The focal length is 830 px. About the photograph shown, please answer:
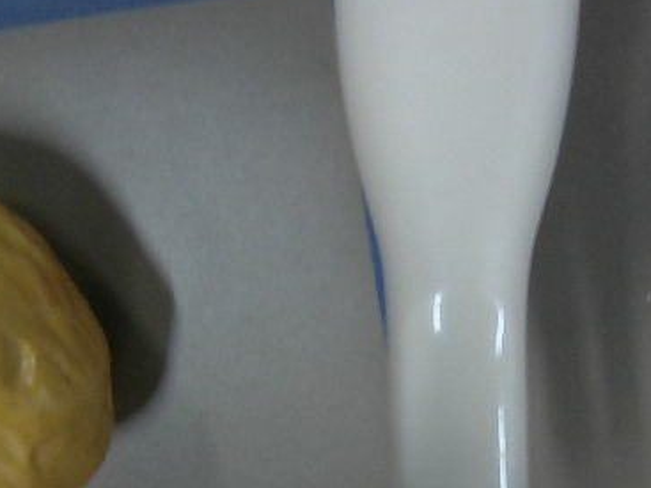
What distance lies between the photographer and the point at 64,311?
207mm

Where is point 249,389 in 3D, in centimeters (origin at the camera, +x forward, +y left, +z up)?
(23.8, 2.2, -4.2)

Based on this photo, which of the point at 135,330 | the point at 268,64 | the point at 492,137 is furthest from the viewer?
the point at 135,330

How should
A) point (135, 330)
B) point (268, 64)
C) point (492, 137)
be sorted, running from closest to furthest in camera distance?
point (492, 137) < point (268, 64) < point (135, 330)

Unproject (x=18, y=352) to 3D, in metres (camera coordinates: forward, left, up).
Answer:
(0.194, 0.070, -0.025)

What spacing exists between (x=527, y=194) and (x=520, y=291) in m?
0.016

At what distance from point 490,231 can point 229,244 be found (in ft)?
0.364

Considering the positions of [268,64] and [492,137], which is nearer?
[492,137]

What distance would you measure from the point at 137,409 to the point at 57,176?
69mm

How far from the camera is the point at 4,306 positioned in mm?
194

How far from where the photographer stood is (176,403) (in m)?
0.241

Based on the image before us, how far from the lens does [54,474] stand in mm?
202

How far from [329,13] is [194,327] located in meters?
0.093

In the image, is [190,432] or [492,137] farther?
[190,432]

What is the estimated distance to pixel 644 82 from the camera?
8.22 inches

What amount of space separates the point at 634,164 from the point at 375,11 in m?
0.112

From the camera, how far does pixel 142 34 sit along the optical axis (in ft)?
0.710

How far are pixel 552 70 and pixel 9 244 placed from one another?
0.440 ft

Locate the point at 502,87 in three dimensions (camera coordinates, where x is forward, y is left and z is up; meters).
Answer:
(0.129, -0.028, 0.024)

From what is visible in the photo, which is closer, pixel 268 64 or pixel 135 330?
pixel 268 64

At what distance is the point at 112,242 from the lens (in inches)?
9.08

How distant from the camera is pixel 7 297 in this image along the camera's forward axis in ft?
0.641

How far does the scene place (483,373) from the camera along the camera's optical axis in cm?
12.9
